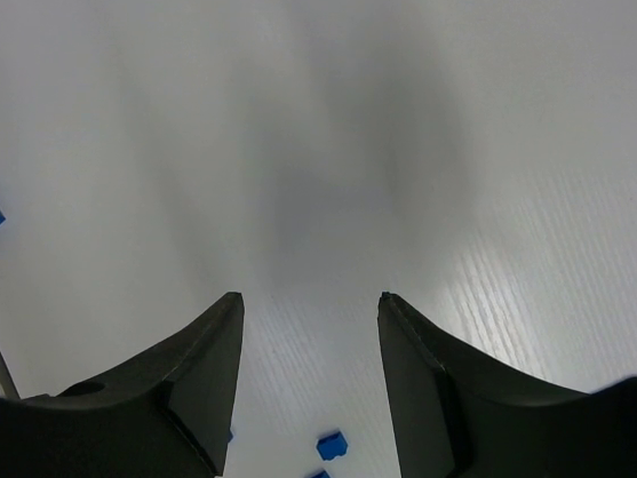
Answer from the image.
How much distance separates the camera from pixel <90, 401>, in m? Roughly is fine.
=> 0.06 m
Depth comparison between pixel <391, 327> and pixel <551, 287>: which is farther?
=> pixel <551, 287>
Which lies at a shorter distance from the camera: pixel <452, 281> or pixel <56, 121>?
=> pixel <452, 281>
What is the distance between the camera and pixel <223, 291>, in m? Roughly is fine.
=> 0.27 m
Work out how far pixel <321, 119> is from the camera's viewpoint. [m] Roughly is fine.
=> 0.25 m
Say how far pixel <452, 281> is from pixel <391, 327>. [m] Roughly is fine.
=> 0.13 m
